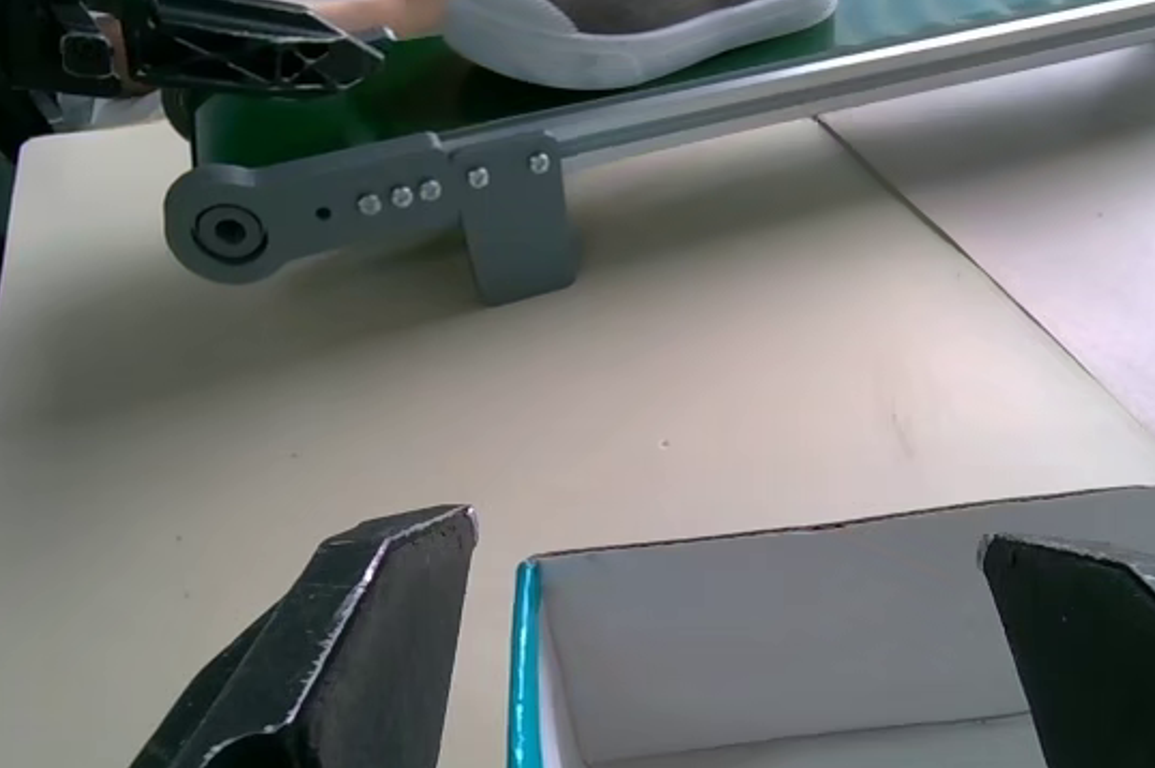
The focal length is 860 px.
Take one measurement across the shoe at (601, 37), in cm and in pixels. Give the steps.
True size ≈ 12.0 cm
Endpoints: (445, 37), (773, 37)
Apparent size = 773 - 445 = 328 px
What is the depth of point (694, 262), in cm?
34.1
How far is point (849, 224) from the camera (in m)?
0.366
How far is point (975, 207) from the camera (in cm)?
37.8
